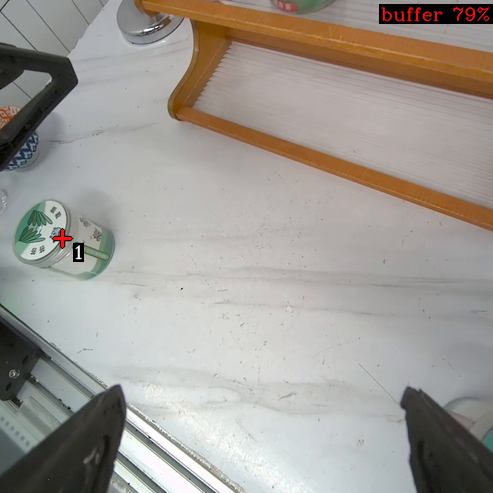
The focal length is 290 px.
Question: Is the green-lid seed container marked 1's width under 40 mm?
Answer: No.

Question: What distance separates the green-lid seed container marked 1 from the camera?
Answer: 356 mm.

